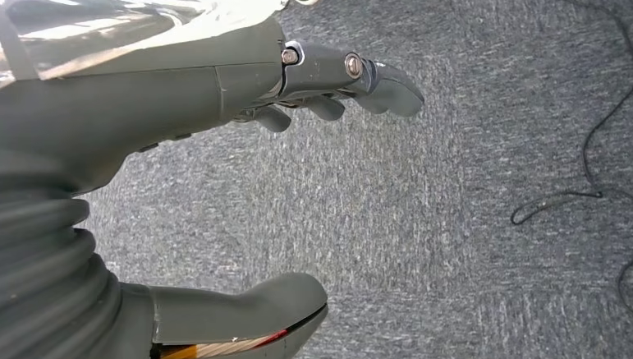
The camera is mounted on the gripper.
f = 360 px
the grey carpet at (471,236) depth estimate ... 0.601 m
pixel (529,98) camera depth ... 0.634 m
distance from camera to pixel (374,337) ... 0.615 m
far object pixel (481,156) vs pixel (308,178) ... Pixel (308,178)
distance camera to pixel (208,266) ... 0.807 m
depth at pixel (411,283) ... 0.618 m
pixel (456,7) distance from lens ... 0.754 m
